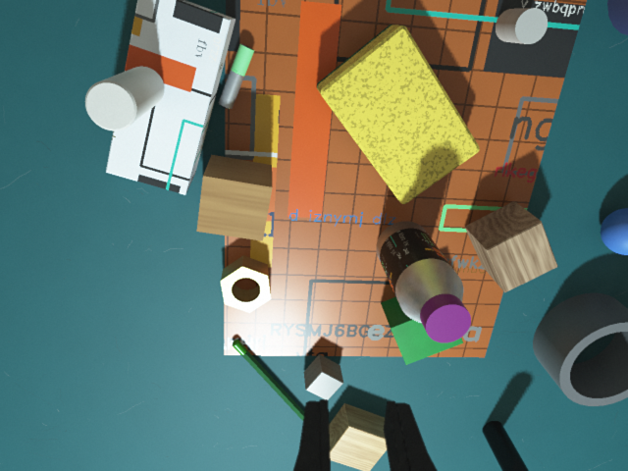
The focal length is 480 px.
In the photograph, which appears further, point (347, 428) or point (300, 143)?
point (347, 428)

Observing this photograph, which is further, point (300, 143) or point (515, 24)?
point (300, 143)

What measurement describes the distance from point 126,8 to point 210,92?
90 mm

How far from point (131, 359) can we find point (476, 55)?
389 mm

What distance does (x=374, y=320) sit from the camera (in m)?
0.44

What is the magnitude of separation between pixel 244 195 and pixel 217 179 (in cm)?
2.1

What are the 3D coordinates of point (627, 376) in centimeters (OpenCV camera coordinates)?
(29.7, 13.3, 45.0)

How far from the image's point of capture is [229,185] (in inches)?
12.63

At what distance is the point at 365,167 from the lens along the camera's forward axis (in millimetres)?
379

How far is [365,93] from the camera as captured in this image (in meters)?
0.32

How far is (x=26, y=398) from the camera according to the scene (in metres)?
0.45

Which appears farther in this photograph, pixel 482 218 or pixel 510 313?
pixel 510 313

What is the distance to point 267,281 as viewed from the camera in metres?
0.39

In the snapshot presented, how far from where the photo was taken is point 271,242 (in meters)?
0.40

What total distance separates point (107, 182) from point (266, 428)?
290mm

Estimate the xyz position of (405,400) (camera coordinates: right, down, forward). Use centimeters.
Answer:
(9.4, 17.0, 48.9)

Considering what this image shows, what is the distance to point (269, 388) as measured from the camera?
46.6 centimetres
